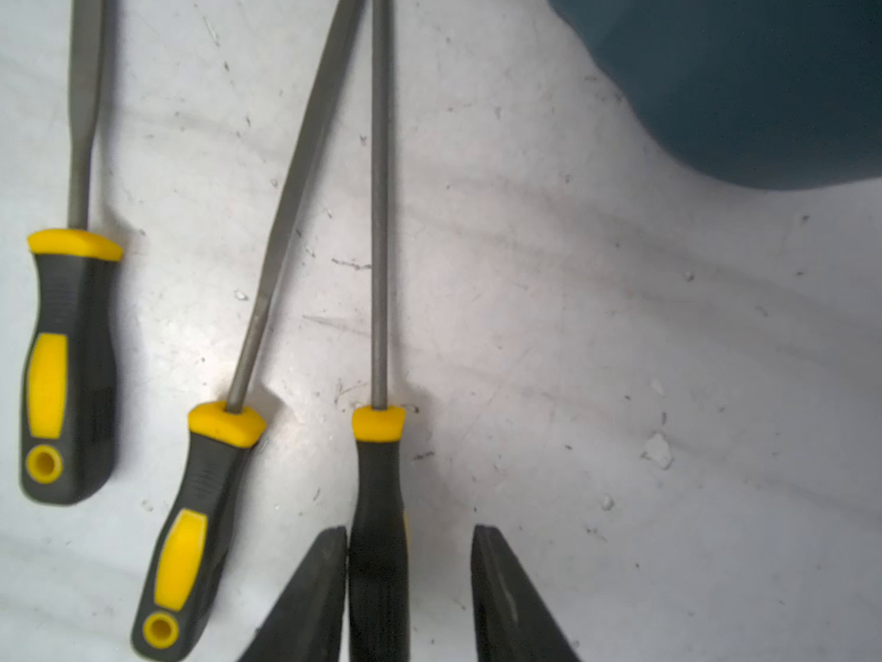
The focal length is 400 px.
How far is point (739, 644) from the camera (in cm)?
10.7
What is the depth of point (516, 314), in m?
0.102
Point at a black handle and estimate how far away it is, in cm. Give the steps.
Pixel: (68, 372)
Endpoints: (66, 503), (74, 230)
Span in pixels = sqrt((74 - 66)^2 + (503 - 230)^2) = 273 px
Physical span: about 5.9 cm
Depth = focal length * physical span / span in pixels = 400 * 5.9 / 273 = 8.6 cm
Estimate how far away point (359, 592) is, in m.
0.091
